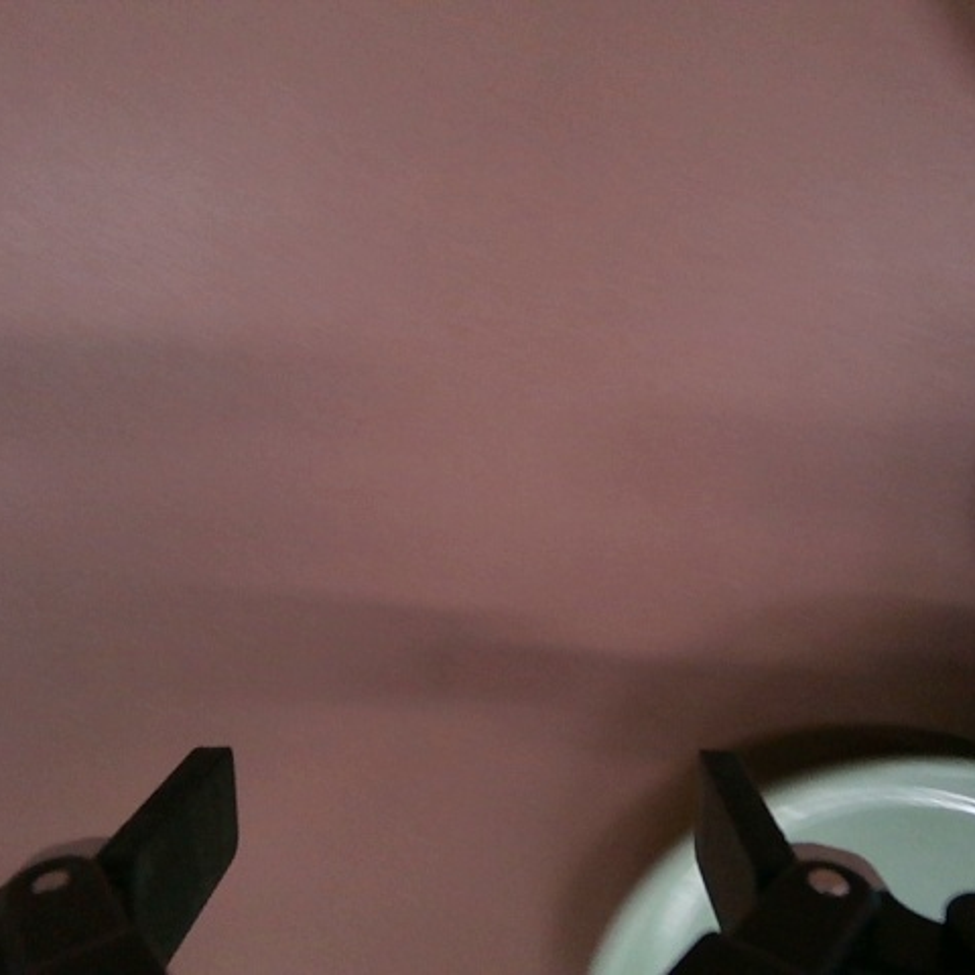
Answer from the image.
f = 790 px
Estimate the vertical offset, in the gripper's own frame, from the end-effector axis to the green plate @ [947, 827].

down 49 mm

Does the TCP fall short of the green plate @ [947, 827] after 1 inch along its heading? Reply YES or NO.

YES

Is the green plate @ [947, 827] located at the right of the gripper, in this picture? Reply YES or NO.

YES

